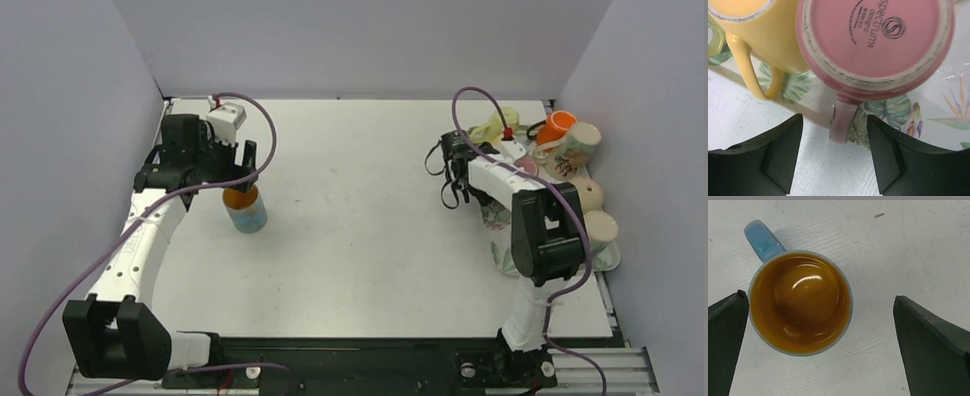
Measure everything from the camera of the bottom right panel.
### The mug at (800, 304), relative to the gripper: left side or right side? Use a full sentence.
To line up with the mug at (800, 304), the gripper must shift left.

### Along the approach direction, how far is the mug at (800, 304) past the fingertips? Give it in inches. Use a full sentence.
The gripper's remaining advance to be level with the mug at (800, 304) is 2.3 in.

